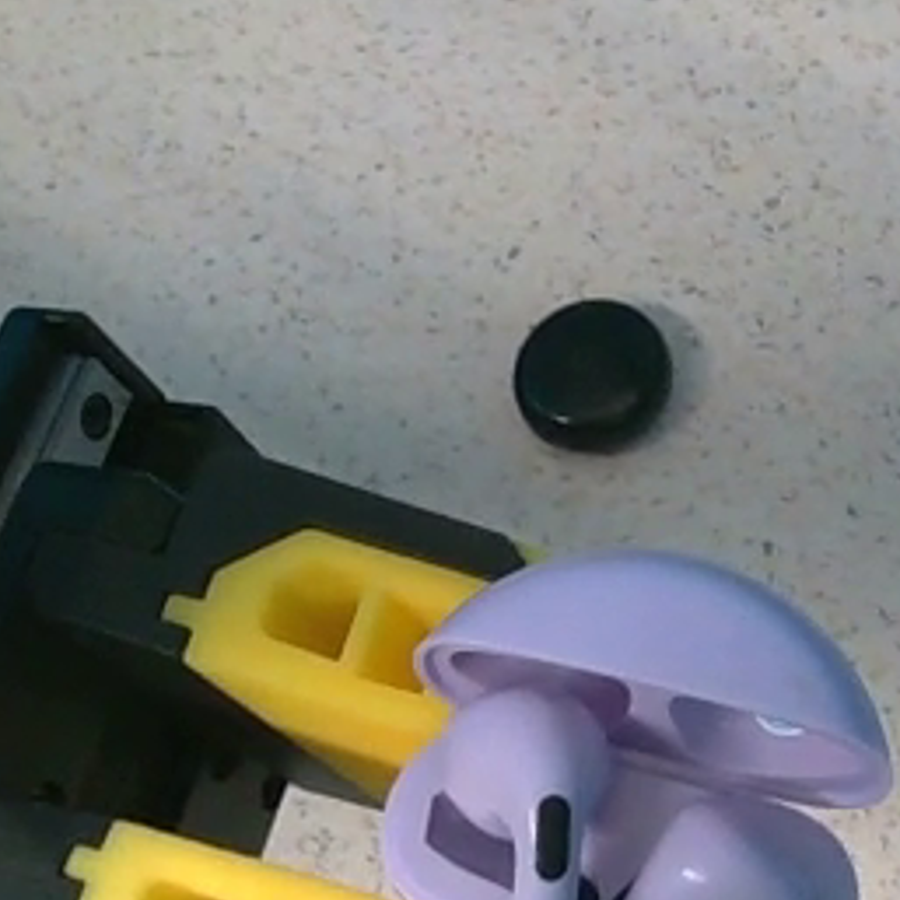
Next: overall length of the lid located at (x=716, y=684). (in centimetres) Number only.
4.1
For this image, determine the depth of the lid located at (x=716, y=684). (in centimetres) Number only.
12.4
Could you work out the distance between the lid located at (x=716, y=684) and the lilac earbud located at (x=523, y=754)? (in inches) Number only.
0.8
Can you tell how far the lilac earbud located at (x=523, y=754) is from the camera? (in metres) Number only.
0.131
